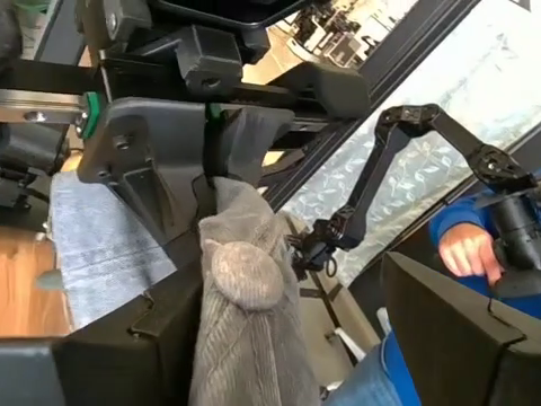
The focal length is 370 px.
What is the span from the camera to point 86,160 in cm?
13.4

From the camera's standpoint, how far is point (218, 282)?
0.087 meters

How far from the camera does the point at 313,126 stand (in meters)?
0.197

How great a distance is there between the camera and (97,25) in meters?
0.132

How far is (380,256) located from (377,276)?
136 millimetres

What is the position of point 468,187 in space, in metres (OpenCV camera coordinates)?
(1.142, -0.087, 2.068)

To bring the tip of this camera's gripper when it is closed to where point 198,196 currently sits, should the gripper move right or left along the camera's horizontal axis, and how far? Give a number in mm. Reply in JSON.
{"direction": "left", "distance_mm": 39}

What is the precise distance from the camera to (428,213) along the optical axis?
221.0 centimetres

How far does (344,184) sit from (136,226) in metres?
2.554

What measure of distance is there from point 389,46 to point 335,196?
105.5 centimetres

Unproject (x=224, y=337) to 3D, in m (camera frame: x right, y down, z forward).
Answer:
(-0.010, 0.029, 0.080)

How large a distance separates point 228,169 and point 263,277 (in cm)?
6.2

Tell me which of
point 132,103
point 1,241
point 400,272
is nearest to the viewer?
point 400,272

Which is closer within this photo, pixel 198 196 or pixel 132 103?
pixel 132 103

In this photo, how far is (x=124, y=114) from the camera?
0.114m

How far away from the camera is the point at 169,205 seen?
140 millimetres

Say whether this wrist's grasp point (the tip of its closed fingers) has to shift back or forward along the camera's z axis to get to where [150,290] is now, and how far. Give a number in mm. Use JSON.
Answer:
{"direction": "back", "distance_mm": 31}

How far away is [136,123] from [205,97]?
0.115 feet

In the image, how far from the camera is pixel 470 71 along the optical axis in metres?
2.150

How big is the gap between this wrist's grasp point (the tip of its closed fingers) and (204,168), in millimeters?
67

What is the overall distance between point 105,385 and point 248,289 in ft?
0.154

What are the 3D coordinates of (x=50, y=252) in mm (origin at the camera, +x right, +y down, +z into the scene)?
(-291, 65, 486)

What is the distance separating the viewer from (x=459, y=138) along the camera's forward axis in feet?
1.942

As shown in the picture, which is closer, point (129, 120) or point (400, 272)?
point (400, 272)

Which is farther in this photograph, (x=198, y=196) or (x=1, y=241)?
(x=1, y=241)

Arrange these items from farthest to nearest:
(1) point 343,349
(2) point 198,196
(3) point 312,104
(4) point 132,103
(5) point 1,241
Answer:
(1) point 343,349
(5) point 1,241
(3) point 312,104
(2) point 198,196
(4) point 132,103

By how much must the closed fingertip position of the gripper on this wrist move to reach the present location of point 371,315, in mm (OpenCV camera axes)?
(657, 724, 2284)
